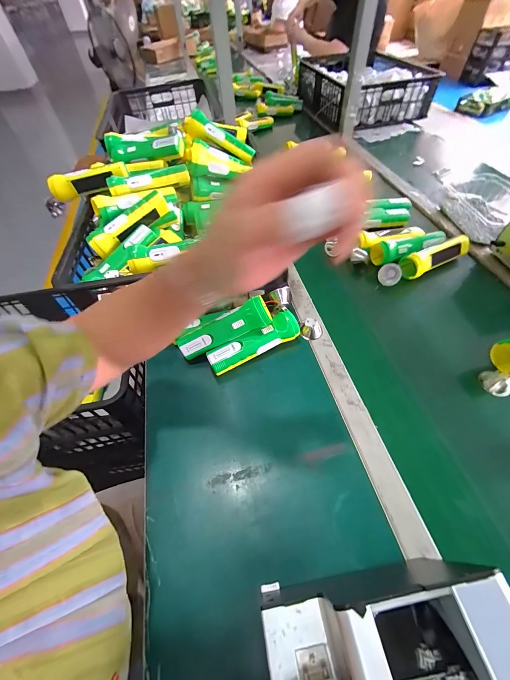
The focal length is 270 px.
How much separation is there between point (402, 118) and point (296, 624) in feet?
5.17

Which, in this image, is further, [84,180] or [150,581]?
[84,180]

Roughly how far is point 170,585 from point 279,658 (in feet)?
0.50

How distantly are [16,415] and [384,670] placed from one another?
30.9 cm

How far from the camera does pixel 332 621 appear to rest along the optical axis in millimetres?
221

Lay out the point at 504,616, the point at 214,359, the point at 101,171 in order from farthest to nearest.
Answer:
1. the point at 101,171
2. the point at 214,359
3. the point at 504,616

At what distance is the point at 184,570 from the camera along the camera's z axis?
31.7 centimetres

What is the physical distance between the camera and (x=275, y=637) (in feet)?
0.72

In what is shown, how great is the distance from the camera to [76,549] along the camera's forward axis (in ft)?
0.72

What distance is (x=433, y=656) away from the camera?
23.3 cm

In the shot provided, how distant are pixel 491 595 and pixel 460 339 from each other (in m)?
0.48

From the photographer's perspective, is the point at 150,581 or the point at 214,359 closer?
the point at 150,581

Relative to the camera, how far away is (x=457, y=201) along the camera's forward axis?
722 millimetres

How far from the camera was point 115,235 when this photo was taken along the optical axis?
51.4cm

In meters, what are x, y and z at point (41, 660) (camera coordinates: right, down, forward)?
(-0.144, 0.217, 0.180)

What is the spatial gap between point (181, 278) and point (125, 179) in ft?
1.62

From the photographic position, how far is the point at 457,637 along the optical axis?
190mm

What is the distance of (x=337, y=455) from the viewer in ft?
1.21

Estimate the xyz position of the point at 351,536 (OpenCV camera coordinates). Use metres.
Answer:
(0.114, 0.234, 0.317)

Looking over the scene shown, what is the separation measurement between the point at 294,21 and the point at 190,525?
2834 mm

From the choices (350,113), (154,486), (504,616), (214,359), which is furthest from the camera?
(350,113)

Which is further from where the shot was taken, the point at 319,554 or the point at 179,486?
the point at 179,486

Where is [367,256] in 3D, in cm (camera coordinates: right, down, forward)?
(24.5, -17.9, 59.0)
